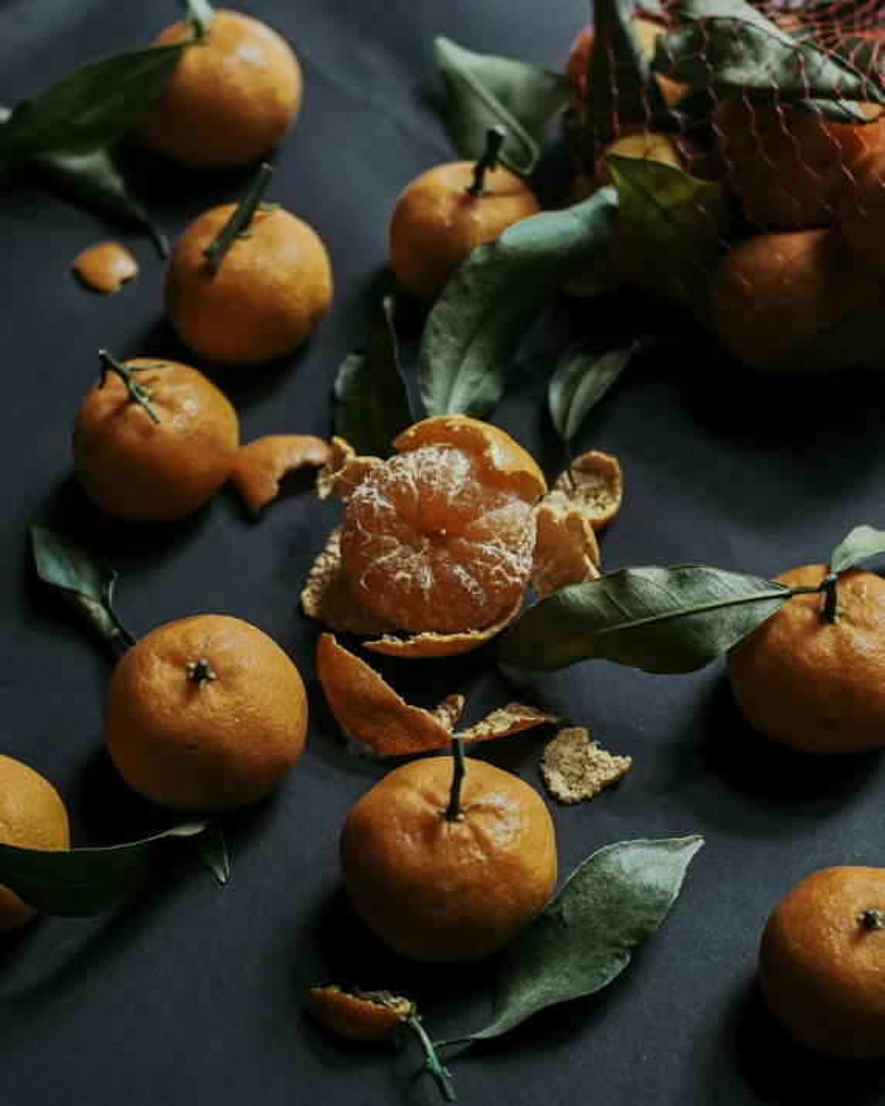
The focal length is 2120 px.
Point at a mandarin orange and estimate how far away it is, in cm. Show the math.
Position in the image: (205, 715)
Opposite edges: (105, 740), (304, 689)
Size in pixels = sqrt((304 - 105)^2 + (740 - 689)^2) = 205 px
Real size: about 5.4 cm
Distance from the camera = focal length * real size / size in pixels = 2120 * 5.4 / 205 = 55.8 cm
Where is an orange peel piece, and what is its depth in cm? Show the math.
Position in the image: (440, 641)
Opposite edges: (365, 648), (515, 616)
Size in pixels = sqrt((515 - 365)^2 + (648 - 616)^2) = 153 px
Real size: about 4.2 cm
Distance from the camera = focal length * real size / size in pixels = 2120 * 4.2 / 153 = 58.2 cm
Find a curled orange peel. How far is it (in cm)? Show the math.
Position in the image: (395, 715)
Opposite edges: (324, 687), (556, 721)
Size in pixels = sqrt((556 - 324)^2 + (721 - 687)^2) = 234 px
Real size: about 6.4 cm
Distance from the camera = focal length * real size / size in pixels = 2120 * 6.4 / 234 = 58.0 cm
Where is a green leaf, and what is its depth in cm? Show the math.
Position in the image: (642, 617)
Opposite edges: (500, 642), (788, 596)
Size in pixels = sqrt((788 - 500)^2 + (642 - 596)^2) = 292 px
Real size: about 7.9 cm
Distance from the camera = focal length * real size / size in pixels = 2120 * 7.9 / 292 = 57.4 cm
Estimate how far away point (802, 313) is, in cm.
63.1
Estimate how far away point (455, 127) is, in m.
0.71
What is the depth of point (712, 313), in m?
0.65
